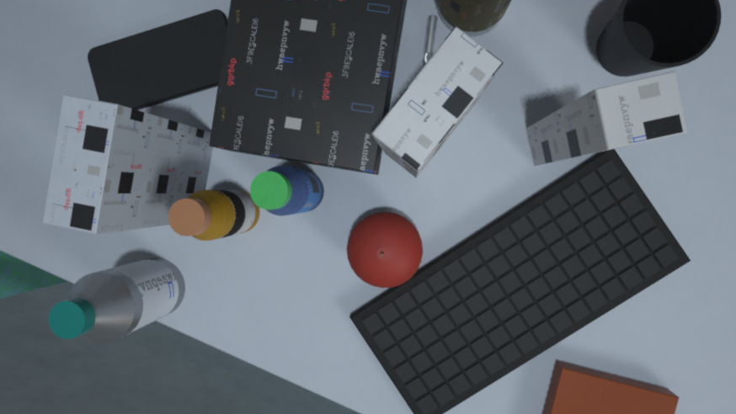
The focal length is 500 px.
Q1. Taking the bottle at pixel (214, 214) as the closer one, how much farther is the phone at pixel (161, 61)?
[1] 5.0 cm
[2] 9.7 cm
A1. [2] 9.7 cm

Q2. what depth is the keyboard at pixel (520, 286) at
[1] 71.6 cm
[2] 47.9 cm
[3] 107.0 cm
[4] 32.0 cm
A2. [2] 47.9 cm

Q3. Determine the distance from the surface at (143, 143) to the phone at pixel (161, 61).
[1] 16.3 cm
[2] 8.1 cm
[3] 4.1 cm
A3. [1] 16.3 cm

Q4. Of the surface at (669, 220) and the surface at (92, 294), which one is farther from the camera?
[1] the surface at (92, 294)
[2] the surface at (669, 220)
A4. [2] the surface at (669, 220)

Q5. Depth to the surface at (296, 198), please.
[1] 293.7 cm
[2] 79.1 cm
[3] 152.4 cm
[4] 41.0 cm
A5. [4] 41.0 cm

Q6. From this vantage point, how far off is the surface at (155, 333)?
[1] 70.0 cm
[2] 43.4 cm
[3] 26.9 cm
[4] 112.7 cm
A6. [4] 112.7 cm

Q7. Could you check if the surface at (143, 143) is closer to the camera than 71 cm?
[1] No
[2] Yes
A7. [2] Yes

Q8. Determine whether the surface at (232, 123) is positioned at a distance of less than 100 cm from the camera.
[1] No
[2] Yes
A8. [2] Yes

